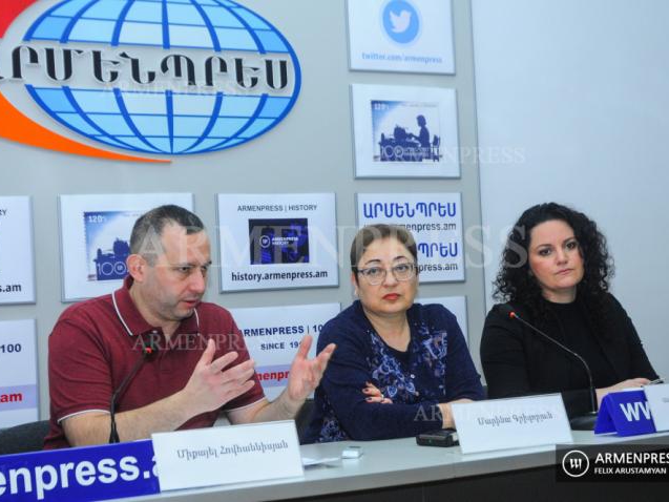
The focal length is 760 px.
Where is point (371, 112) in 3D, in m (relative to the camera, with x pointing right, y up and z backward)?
(0.15, 0.57, -3.16)

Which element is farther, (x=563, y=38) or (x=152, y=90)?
(x=563, y=38)

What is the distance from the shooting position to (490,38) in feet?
11.0

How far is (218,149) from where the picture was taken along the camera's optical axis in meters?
2.93

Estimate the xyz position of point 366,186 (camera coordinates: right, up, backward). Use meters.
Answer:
(0.13, 0.27, -3.13)

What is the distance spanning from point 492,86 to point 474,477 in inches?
86.3

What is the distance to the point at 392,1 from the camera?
320 centimetres

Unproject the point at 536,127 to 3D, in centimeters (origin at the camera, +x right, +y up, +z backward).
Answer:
(91, 55, -342)

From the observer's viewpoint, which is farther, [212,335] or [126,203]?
[126,203]

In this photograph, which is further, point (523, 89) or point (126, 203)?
point (523, 89)

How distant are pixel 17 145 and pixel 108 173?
32cm

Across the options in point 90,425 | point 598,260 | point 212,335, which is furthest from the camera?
point 598,260

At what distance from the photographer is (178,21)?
2.88 m

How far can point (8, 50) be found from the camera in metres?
2.67

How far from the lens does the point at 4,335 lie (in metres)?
2.64

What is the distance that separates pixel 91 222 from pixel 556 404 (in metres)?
1.77

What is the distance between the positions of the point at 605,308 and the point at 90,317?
5.43ft

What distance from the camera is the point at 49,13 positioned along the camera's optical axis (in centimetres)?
273

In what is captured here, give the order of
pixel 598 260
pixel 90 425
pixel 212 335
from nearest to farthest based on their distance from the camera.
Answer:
pixel 90 425
pixel 212 335
pixel 598 260

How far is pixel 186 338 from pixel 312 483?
841mm

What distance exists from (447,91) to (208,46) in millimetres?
1038

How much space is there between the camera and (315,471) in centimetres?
151

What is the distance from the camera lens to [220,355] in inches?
85.9
